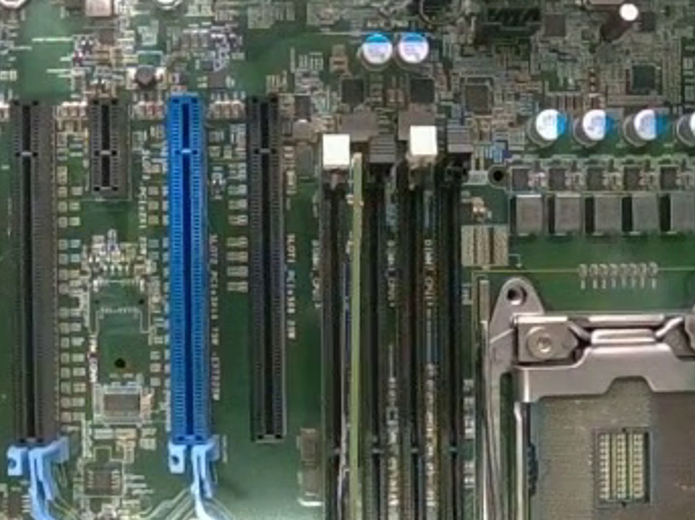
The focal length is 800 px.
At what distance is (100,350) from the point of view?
0.212 m

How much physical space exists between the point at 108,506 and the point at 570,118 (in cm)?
16.3

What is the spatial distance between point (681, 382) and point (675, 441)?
1.7 cm

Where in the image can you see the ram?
(356, 368)

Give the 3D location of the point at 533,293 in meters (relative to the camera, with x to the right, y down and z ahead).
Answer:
(0.050, 0.009, 0.218)

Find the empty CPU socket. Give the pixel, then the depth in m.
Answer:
[637, 466], 0.218 m

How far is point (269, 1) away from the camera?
0.216 metres

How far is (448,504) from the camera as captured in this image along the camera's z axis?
215 millimetres

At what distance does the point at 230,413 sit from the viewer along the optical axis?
21.4 cm

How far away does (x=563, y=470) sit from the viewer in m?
0.217

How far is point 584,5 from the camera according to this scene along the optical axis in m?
0.221

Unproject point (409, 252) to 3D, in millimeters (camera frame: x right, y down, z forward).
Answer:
(16, -2, 216)

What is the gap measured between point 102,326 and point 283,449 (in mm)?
59

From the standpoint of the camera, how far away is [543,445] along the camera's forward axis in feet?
0.710

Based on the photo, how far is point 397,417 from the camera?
0.705 ft

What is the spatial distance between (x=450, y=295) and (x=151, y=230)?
0.269ft
